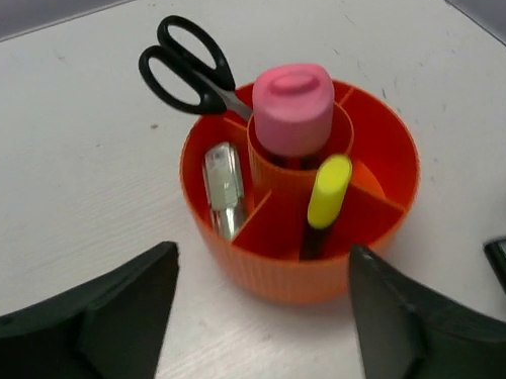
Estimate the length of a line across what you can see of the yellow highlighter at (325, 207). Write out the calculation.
True span: about 1.6 cm
Edges: (309, 203), (339, 212)
Span in pixels = sqrt((339 - 309)^2 + (212 - 203)^2) = 31 px
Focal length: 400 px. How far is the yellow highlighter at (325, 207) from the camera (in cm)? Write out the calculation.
Distance = focal length * true span / span in pixels = 400 * 1.6 / 31 = 20.6 cm
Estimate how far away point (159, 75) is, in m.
0.43
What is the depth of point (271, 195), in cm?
23.4
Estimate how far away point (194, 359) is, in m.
0.28
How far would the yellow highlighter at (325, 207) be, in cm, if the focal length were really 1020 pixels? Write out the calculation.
Distance = focal length * true span / span in pixels = 1020 * 1.6 / 31 = 52.6 cm
